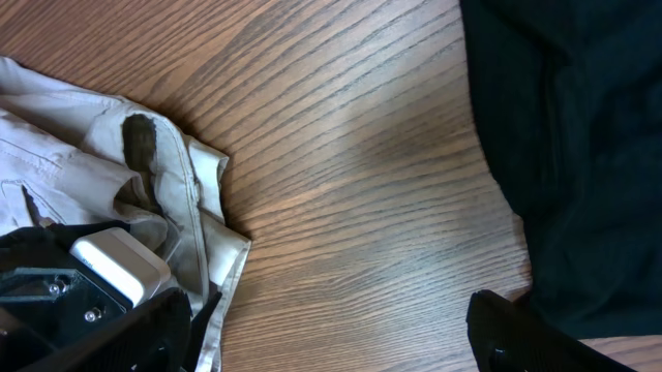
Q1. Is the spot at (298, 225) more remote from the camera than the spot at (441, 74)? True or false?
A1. True

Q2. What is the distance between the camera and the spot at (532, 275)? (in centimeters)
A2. Measured from the camera, the spot at (532, 275) is 22.4 centimetres away.

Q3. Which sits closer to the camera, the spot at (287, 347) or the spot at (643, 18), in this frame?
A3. Looking at the spot at (287, 347) and the spot at (643, 18), the camera sits closer to the spot at (643, 18).

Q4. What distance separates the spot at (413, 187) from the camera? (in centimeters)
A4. The estimated depth of the spot at (413, 187) from the camera is 22.7 centimetres.

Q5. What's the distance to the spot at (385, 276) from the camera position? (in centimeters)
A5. In camera coordinates, the spot at (385, 276) has a depth of 25.3 centimetres.

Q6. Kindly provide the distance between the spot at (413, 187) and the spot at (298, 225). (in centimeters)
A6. As the crow flies, the spot at (413, 187) to the spot at (298, 225) is 9.0 centimetres.

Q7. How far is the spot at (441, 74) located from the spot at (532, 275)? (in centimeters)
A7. The Euclidean distance from the spot at (441, 74) to the spot at (532, 275) measures 14.7 centimetres.

